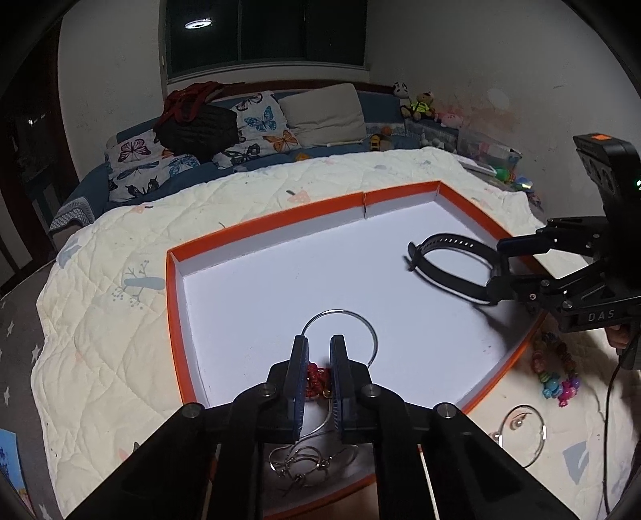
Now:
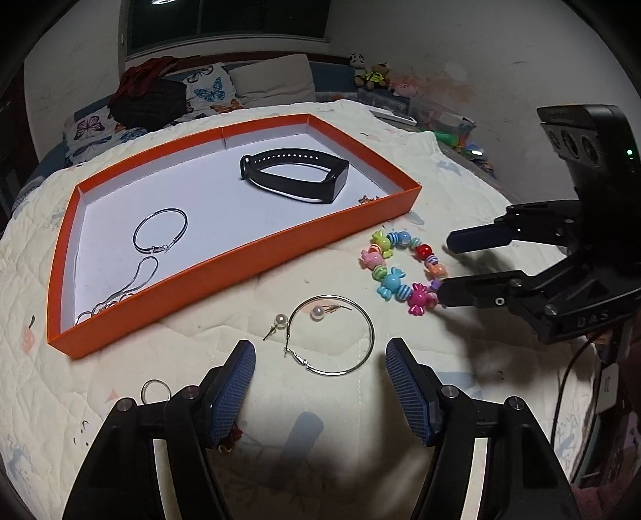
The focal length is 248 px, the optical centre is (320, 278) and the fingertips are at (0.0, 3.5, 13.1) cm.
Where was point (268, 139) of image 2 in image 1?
[403, 207]
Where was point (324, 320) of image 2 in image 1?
[519, 427]
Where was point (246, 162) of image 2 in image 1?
[416, 250]
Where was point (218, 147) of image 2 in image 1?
[357, 215]
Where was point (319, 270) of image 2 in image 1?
[509, 383]
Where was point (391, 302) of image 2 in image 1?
[549, 399]
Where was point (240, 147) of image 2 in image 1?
[379, 217]
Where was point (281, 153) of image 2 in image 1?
[440, 238]
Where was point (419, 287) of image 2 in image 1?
[565, 384]
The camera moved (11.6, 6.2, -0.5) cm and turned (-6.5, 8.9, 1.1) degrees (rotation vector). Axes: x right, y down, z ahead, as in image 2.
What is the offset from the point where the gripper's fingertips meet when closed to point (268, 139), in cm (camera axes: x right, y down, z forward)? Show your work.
Same point in image 1: (403, 207)
Lens distortion: too large to triangulate
Depth ~ 25.8 cm
Right of the camera ~ -6.3 cm
Down from the camera ~ -16.8 cm
Offset = (right, down, depth) - fingertips = (-6.3, -16.8, 25.8) - (0.0, 3.5, 13.1) = (-6.3, -20.3, 12.7) cm
If I closed now, would that point be between the fingertips? no
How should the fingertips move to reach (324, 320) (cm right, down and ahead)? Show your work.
Same point in image 1: (519, 427)
Lens distortion: too large to triangulate
Depth ~ 13.6 cm
Right of the camera = (x - centre x) * depth / focal length = (324 - 320) * 13.6 / 248 = 0.2 cm
Down from the camera = (y - centre y) * depth / focal length = (320 - 278) * 13.6 / 248 = 2.3 cm
Offset = (right, down, depth) - fingertips = (0.2, 2.3, 13.6) - (0.0, 3.5, 13.1) = (0.2, -1.2, 0.5) cm
If I closed now, would that point be between the fingertips? maybe
